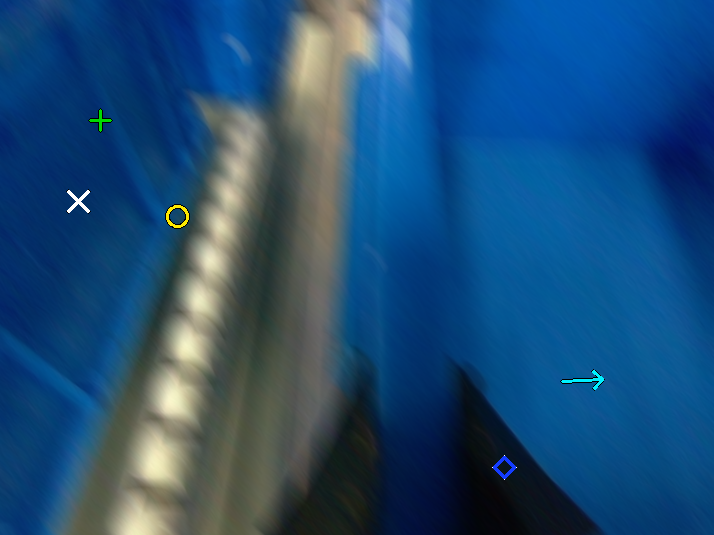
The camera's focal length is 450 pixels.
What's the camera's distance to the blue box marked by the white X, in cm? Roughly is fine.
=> 24 cm
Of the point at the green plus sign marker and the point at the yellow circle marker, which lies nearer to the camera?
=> the point at the green plus sign marker
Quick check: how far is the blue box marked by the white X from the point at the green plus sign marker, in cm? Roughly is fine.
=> 5 cm
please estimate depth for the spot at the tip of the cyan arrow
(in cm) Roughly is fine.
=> 25 cm
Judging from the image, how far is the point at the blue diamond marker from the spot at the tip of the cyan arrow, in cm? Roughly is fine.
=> 21 cm
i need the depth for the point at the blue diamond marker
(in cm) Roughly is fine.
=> 7 cm
